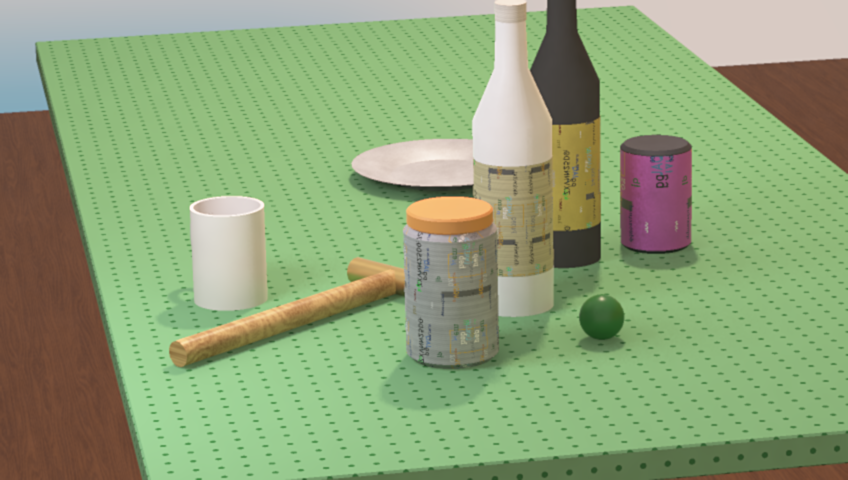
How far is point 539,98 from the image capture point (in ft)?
8.98

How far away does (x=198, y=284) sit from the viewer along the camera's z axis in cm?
281.7

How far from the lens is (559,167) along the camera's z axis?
288.8cm

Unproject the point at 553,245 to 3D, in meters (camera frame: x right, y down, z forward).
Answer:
(0.131, 0.006, 2.913)

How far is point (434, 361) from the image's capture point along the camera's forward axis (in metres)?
2.62

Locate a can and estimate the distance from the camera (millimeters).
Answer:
(656, 194), 2936 millimeters

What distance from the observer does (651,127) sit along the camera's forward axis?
3.46 meters

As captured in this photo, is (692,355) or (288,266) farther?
(288,266)

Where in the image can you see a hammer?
(295, 313)

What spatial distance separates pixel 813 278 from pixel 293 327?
531 mm

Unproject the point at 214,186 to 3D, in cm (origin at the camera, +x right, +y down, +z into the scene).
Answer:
(-23.7, -6.1, 325.0)

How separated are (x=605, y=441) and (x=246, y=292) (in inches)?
20.06

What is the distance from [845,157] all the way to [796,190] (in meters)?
3.68

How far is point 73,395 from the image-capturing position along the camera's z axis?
5309 millimetres

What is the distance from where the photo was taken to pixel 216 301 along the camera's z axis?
110.54 inches

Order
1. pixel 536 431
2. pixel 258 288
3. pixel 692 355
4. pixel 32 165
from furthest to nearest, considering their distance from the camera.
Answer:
pixel 32 165 → pixel 258 288 → pixel 692 355 → pixel 536 431

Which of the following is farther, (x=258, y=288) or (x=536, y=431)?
(x=258, y=288)

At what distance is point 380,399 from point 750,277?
49.8 centimetres

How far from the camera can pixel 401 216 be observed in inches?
122.61
